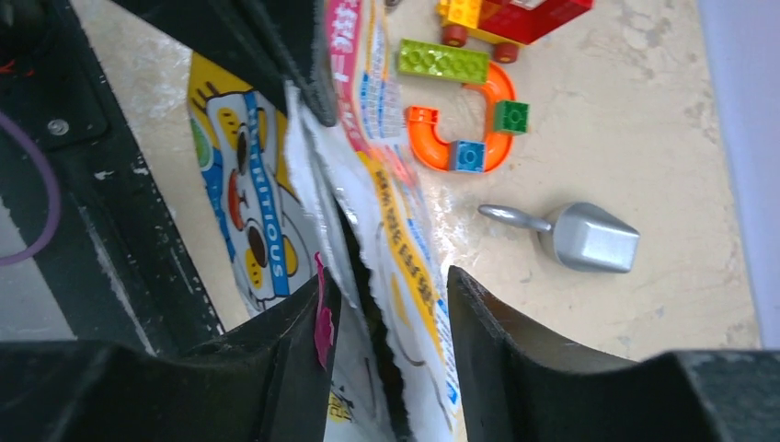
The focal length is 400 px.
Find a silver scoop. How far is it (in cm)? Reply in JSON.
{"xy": [589, 239], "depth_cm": 49.1}
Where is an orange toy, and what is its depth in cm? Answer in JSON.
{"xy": [429, 146], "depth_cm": 42.6}
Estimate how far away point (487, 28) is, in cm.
41.3
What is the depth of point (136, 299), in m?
0.36
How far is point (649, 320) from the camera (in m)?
0.56
